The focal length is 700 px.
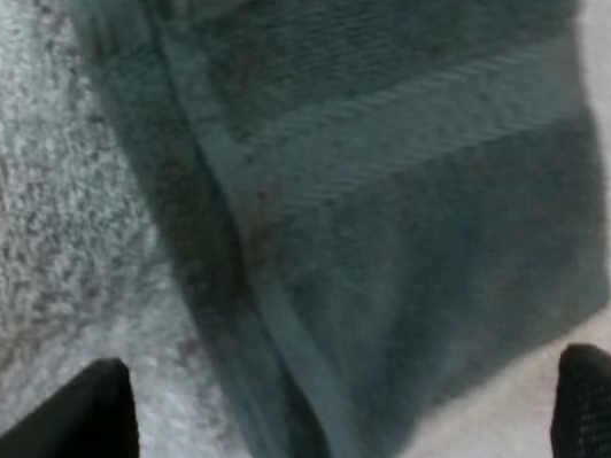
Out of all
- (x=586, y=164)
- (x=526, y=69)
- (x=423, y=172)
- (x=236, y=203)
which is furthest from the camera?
(x=586, y=164)

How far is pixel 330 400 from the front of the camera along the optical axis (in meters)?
0.14

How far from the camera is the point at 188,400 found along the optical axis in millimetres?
173

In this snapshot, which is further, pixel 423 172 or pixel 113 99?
pixel 423 172

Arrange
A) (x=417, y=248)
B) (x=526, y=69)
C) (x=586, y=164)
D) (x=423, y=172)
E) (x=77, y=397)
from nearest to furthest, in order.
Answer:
(x=77, y=397)
(x=417, y=248)
(x=423, y=172)
(x=526, y=69)
(x=586, y=164)

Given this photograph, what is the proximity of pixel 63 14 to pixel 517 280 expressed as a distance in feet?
0.54

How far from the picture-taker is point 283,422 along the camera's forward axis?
0.17 metres

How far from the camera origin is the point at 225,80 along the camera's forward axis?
0.563 feet

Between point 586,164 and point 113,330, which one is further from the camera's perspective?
point 586,164

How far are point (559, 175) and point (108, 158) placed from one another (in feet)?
0.56

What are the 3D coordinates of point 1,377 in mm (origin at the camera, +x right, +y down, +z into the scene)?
(-62, 30, 146)

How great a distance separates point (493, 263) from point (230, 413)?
95 millimetres

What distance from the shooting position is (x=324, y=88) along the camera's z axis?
0.623 ft

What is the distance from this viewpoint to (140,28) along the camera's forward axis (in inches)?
6.20

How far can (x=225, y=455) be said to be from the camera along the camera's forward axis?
0.18 metres

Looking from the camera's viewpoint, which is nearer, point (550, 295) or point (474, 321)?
point (474, 321)

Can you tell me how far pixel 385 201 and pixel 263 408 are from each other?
0.221 ft

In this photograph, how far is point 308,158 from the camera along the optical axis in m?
0.19

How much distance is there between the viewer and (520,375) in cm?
25.7

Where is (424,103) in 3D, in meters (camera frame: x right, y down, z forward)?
(0.036, -0.038, 0.213)

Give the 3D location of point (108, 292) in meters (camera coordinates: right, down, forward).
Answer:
(-0.044, 0.014, 0.159)

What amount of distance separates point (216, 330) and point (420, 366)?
0.06 meters

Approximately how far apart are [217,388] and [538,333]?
131 mm
